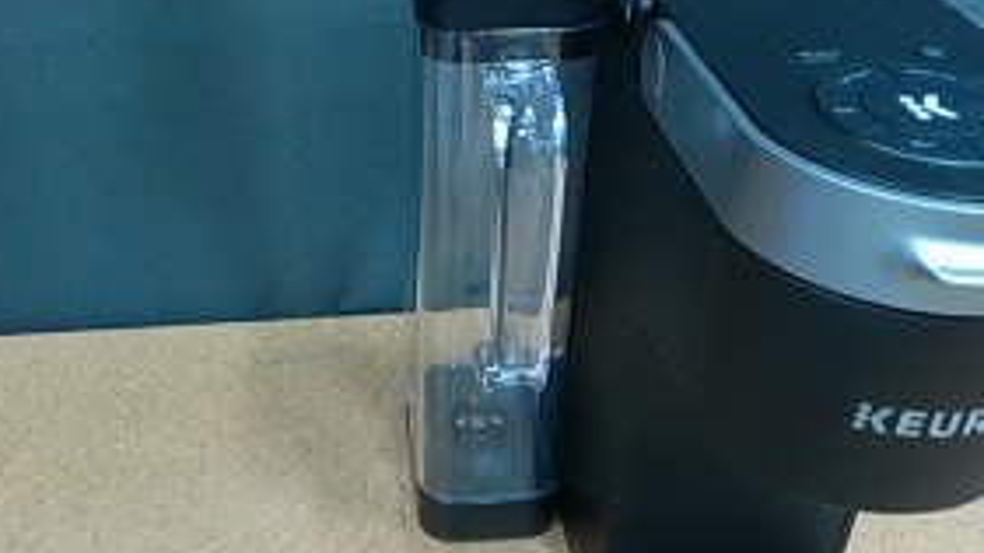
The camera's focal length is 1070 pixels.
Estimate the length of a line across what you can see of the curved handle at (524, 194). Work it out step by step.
Physical size: about 14.0 cm
Edges: (522, 379), (526, 47)
Apparent size = sqrt((526 - 522)^2 + (379 - 47)^2) = 332 px
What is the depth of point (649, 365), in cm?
42.5
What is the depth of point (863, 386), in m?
0.31
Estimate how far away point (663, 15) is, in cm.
39.0
